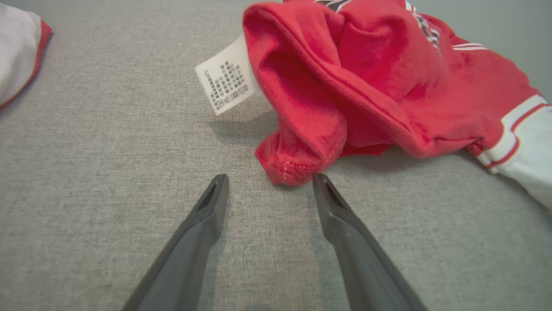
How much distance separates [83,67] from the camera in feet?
0.493

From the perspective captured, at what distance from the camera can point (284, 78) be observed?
0.293 ft

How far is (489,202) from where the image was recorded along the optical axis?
4.95 inches

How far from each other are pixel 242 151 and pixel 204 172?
2.3cm

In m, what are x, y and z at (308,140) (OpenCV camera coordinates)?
(0.013, -0.004, 0.087)

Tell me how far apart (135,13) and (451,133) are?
30.6 centimetres

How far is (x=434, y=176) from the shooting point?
12.9 cm

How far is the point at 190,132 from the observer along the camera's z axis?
123 millimetres

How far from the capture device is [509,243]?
0.113 m

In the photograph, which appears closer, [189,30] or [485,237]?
[485,237]

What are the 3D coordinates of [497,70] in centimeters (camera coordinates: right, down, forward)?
(20.7, -7.4, 18.8)

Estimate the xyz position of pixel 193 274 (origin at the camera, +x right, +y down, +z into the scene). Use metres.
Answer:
(-0.025, 0.037, 0.063)

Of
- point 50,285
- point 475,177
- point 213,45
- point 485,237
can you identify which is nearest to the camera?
point 50,285

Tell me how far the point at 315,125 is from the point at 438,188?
0.306 ft

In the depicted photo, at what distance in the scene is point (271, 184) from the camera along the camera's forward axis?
0.111 meters

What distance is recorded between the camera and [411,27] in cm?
9.9

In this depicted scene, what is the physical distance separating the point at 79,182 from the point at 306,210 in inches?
4.37

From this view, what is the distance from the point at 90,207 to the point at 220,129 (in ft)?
0.235

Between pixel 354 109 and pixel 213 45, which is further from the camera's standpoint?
pixel 213 45

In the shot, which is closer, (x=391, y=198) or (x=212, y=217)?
(x=212, y=217)

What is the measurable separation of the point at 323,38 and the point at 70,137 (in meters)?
0.140

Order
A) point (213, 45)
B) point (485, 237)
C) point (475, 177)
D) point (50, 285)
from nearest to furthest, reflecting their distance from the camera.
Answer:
point (50, 285), point (485, 237), point (475, 177), point (213, 45)

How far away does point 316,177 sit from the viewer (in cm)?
9.9
